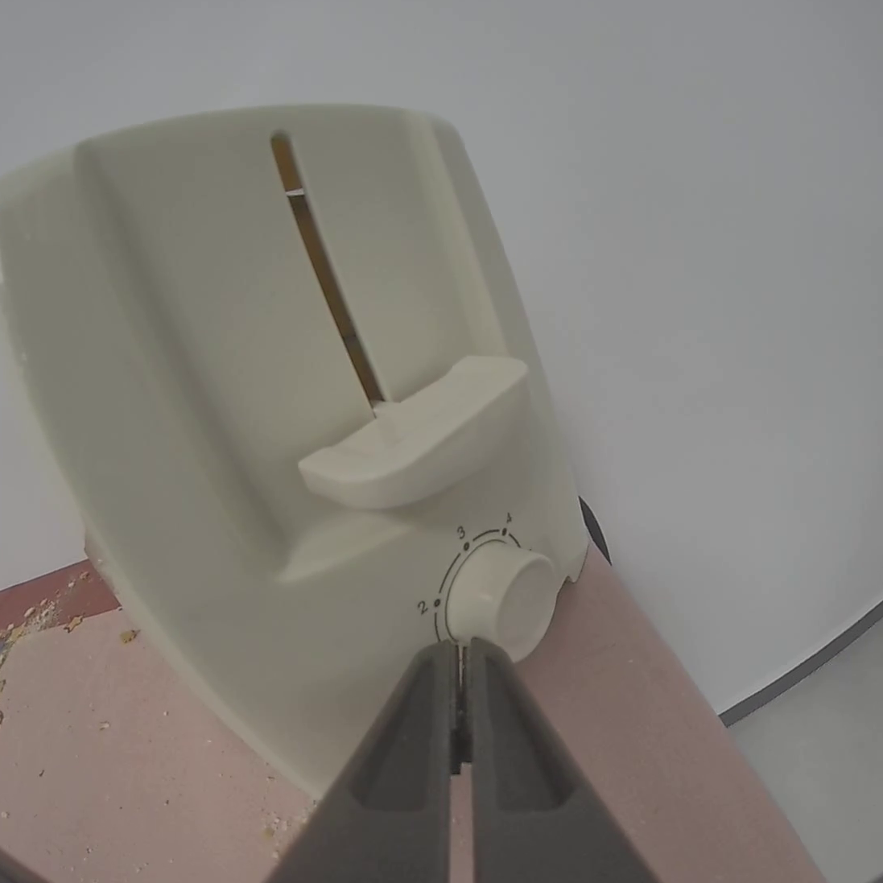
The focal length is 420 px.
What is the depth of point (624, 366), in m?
0.310
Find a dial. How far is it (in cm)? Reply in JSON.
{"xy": [501, 598], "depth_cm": 9.6}
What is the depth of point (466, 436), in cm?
8.2
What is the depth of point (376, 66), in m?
0.215
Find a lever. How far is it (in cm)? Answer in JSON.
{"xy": [418, 434], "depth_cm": 7.8}
